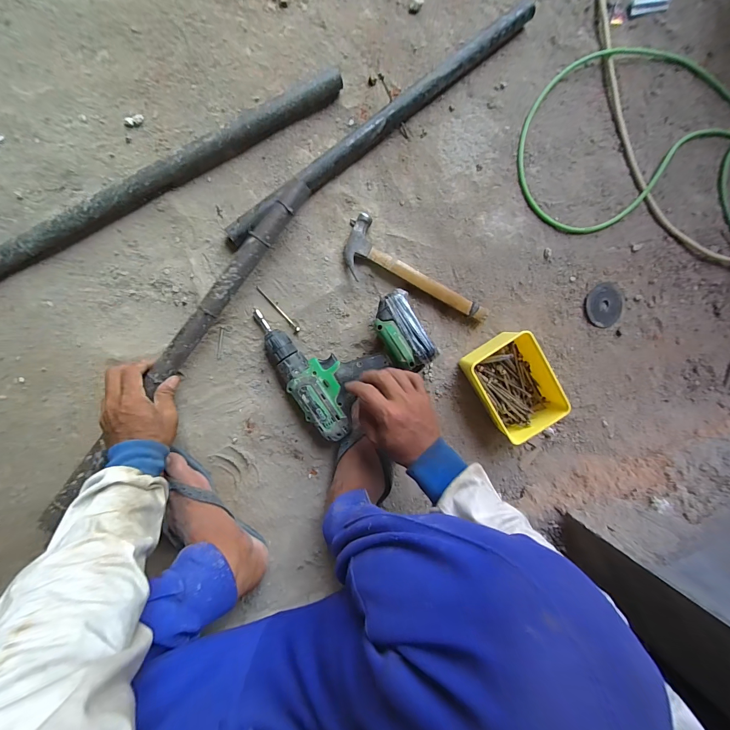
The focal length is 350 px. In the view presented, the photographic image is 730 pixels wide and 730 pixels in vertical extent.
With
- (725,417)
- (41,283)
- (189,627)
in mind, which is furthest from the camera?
(725,417)

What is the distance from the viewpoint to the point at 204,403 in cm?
55.0

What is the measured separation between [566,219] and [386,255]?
1.057 feet

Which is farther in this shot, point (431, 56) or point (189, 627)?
point (431, 56)

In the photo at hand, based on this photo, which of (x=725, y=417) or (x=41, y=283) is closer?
(x=41, y=283)

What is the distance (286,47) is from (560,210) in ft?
1.66

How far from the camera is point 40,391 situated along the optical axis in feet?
1.71

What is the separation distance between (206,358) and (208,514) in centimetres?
23.2

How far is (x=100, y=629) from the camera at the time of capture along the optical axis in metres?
0.28

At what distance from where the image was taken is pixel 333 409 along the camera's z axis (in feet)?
1.72

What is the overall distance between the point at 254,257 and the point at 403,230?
0.25 m

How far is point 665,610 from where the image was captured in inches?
16.18

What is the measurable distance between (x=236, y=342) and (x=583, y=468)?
0.63 m

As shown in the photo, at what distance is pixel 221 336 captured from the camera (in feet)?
1.78

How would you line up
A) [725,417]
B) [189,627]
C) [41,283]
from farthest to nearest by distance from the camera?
[725,417] → [41,283] → [189,627]

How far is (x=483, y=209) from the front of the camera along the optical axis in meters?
0.58

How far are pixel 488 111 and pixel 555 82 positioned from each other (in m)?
0.12

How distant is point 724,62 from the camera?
608 mm

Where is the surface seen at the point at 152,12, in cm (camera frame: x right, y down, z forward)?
(-30.5, -50.4, 49.9)

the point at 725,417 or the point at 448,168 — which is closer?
the point at 448,168

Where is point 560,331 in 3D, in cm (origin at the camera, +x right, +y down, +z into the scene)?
(34.7, -5.9, 61.9)

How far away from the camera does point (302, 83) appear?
0.52 meters

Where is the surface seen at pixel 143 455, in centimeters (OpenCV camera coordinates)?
(-27.0, 11.0, 42.4)
